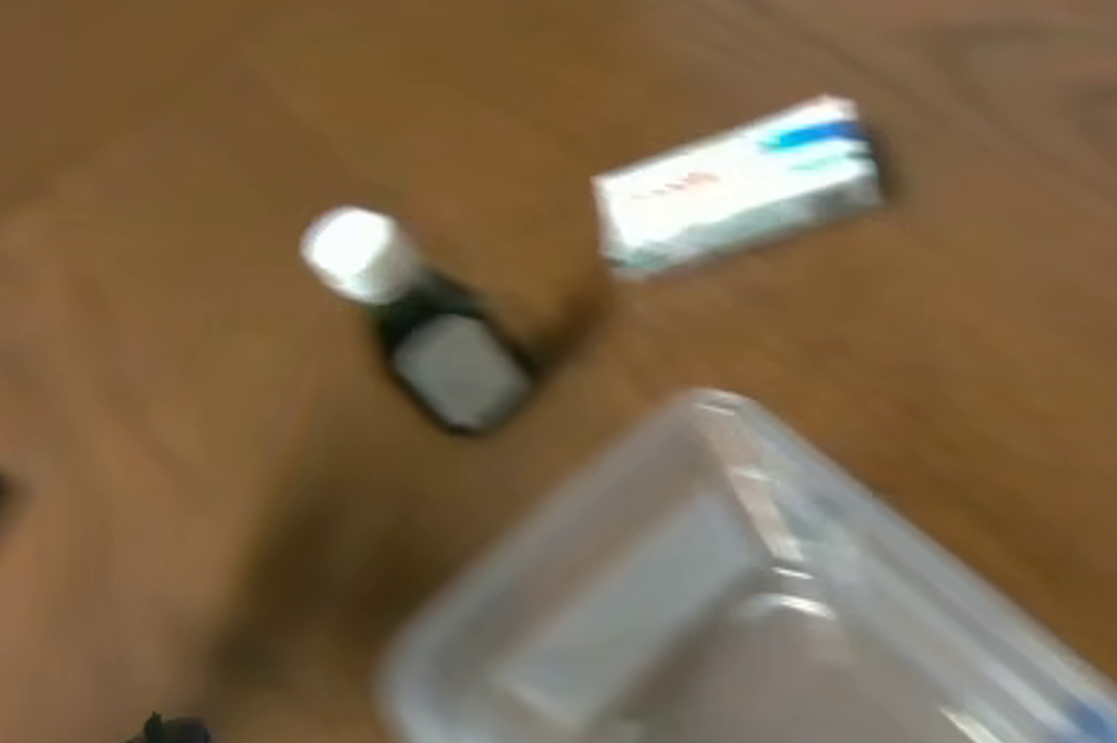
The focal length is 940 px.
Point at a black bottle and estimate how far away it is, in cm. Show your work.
Pixel: (462, 367)
Endpoints: (325, 213), (505, 419)
Apparent span = √((505 − 325)² + (419 − 213)²) = 274 px
True span ≈ 11.8 cm
Distance from the camera = focal length × true span ÷ apparent span = 940 × 11.8 ÷ 274 = 40.5 cm
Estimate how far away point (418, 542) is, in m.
0.415
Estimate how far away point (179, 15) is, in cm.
80.4
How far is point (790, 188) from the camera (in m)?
0.416
